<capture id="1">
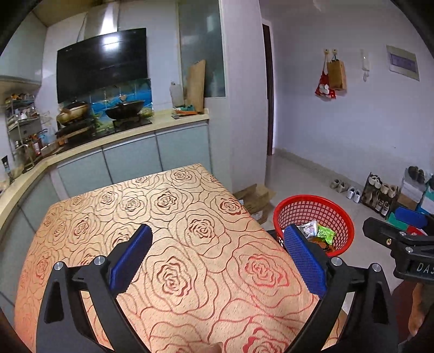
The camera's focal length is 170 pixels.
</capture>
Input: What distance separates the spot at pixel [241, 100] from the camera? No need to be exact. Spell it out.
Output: ninety centimetres
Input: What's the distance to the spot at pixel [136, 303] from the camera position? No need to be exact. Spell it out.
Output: eighteen centimetres
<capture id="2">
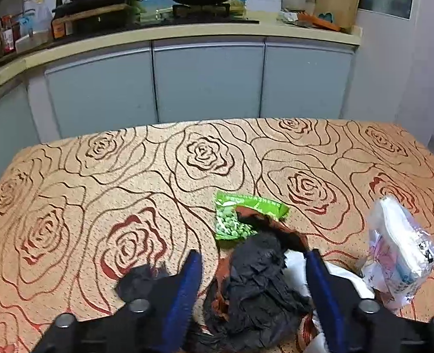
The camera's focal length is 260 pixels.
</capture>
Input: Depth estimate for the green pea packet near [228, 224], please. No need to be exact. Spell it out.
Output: nineteen centimetres
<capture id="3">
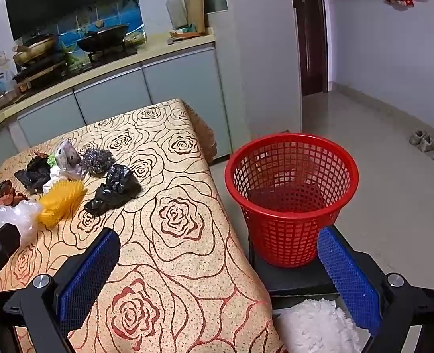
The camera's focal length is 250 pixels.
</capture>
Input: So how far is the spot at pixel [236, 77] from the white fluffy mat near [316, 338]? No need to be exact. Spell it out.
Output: one hundred four centimetres
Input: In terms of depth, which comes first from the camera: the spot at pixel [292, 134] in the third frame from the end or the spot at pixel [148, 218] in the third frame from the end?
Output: the spot at pixel [148, 218] in the third frame from the end
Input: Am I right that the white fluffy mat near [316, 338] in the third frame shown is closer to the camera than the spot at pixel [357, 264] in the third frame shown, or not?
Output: no
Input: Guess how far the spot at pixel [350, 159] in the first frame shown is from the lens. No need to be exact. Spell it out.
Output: one hundred forty-four centimetres
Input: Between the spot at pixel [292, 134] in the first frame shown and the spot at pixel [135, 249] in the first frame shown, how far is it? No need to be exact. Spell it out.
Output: two hundred thirty-nine centimetres
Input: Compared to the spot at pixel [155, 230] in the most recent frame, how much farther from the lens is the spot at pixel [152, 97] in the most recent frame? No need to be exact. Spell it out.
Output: eighty-five centimetres
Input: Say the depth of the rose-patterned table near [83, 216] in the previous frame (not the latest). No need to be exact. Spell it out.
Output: twenty-two centimetres
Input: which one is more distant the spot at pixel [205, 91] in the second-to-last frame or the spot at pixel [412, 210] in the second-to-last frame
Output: the spot at pixel [205, 91] in the second-to-last frame
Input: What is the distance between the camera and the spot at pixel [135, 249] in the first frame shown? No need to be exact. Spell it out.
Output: eight centimetres
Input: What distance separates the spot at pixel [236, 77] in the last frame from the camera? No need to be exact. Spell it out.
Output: one hundred five centimetres
